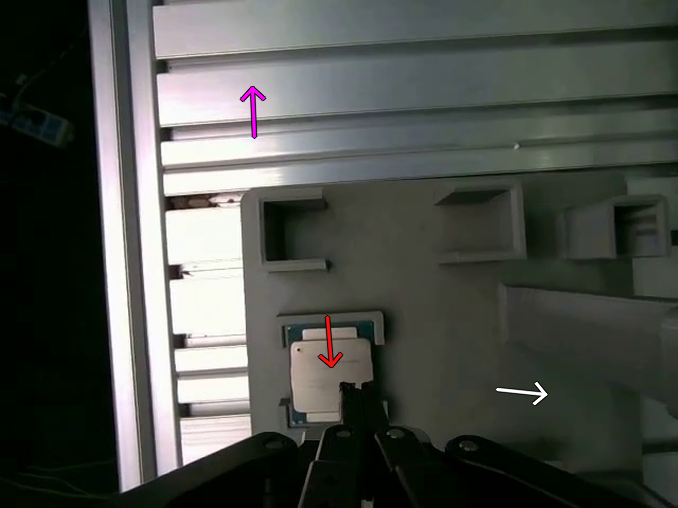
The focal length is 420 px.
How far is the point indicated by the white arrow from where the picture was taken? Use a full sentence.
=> In camera coordinates, the point indicated by the white arrow has a depth of 23 centimetres.
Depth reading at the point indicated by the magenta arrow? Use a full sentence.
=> The point indicated by the magenta arrow appears at a camera distance of 24 centimetres.
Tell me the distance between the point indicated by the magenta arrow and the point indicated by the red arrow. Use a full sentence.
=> The distance of the point indicated by the magenta arrow from the point indicated by the red arrow is about 16 centimetres.
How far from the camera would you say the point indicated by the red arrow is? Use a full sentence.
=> The z-distance from the camera to the point indicated by the red arrow is 22 centimetres.
